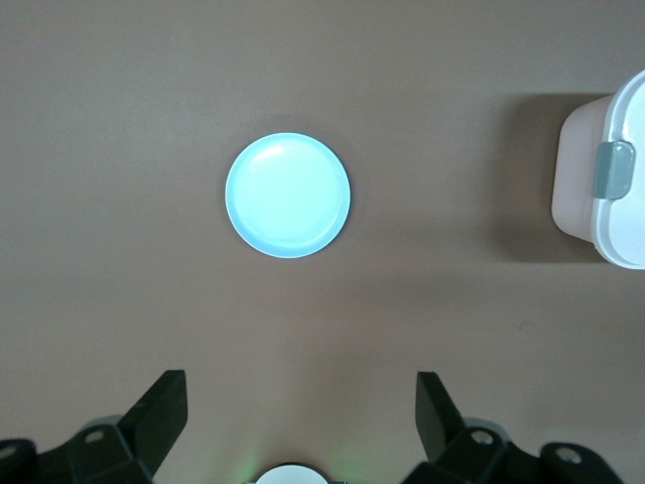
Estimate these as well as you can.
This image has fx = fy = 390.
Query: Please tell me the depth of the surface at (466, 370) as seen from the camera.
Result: about 66.1 cm
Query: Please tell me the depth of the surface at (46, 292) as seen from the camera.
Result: about 62.0 cm
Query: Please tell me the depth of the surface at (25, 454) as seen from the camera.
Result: about 9.8 cm
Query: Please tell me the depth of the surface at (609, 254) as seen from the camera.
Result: about 47.4 cm
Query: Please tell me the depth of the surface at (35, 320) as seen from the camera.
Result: about 62.8 cm
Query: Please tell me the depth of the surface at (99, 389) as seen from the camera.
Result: about 65.4 cm
